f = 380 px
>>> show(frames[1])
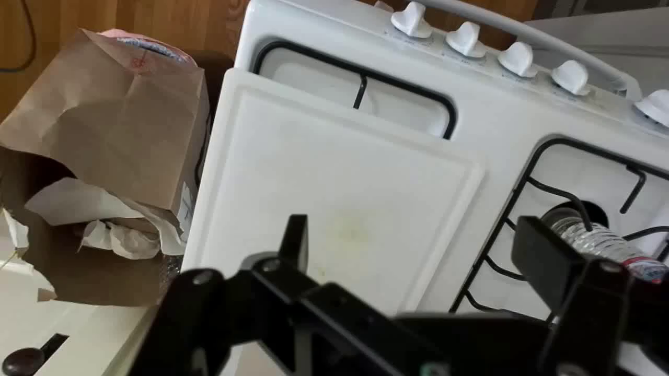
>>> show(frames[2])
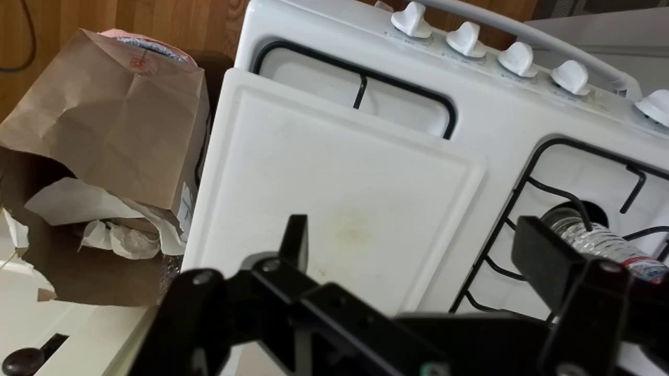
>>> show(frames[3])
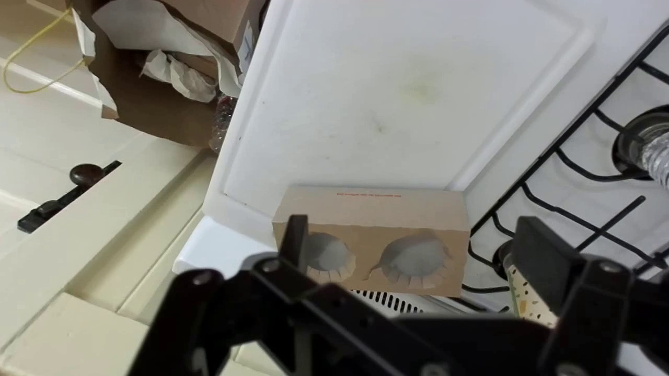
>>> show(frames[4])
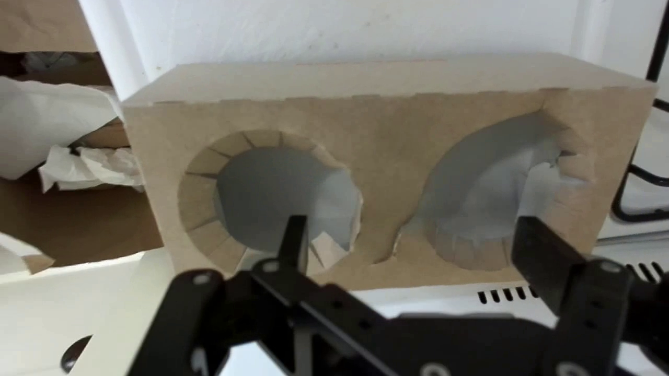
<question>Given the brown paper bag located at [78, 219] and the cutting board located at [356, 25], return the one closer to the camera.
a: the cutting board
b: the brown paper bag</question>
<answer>a: the cutting board</answer>
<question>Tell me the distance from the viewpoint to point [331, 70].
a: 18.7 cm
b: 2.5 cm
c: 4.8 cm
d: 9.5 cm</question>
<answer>a: 18.7 cm</answer>
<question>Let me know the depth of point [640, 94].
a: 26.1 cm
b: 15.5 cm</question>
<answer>b: 15.5 cm</answer>
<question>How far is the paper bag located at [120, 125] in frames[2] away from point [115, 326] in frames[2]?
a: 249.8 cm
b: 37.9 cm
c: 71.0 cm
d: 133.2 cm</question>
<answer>b: 37.9 cm</answer>
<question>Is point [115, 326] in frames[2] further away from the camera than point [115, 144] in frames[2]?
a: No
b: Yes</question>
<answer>b: Yes</answer>
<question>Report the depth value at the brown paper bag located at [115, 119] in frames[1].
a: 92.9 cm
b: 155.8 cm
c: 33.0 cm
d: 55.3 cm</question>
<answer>d: 55.3 cm</answer>
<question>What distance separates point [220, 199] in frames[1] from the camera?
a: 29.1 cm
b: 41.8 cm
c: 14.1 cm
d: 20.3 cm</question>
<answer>b: 41.8 cm</answer>
